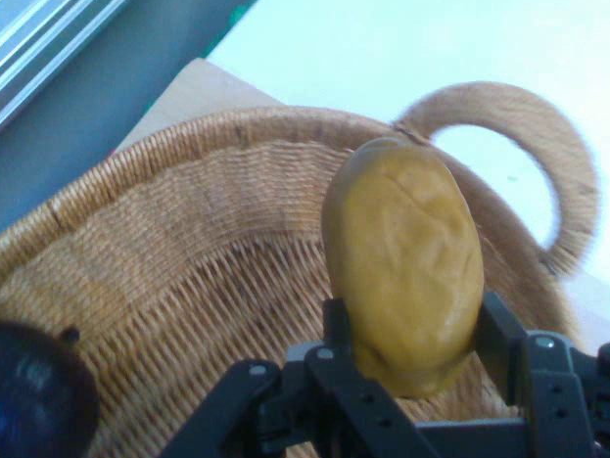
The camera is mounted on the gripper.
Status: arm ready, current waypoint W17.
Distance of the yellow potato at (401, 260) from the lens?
164 mm
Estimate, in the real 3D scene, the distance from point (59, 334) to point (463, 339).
229 mm
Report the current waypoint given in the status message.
The current waypoint is W17.
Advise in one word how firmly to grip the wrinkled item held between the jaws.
Gently
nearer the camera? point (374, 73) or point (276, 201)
point (276, 201)
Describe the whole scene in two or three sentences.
A black gripper holds a smooth, yellowish-brown oval object over a woven basket with a looped handle. A dark, shiny, rounded object is partly visible at the left edge. The basket rests on a pale surface, with a blue-grey area in the upper left corner.
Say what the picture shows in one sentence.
The picture shows a gripper holding a yellowish-brown, potato-like object above a woven basket.
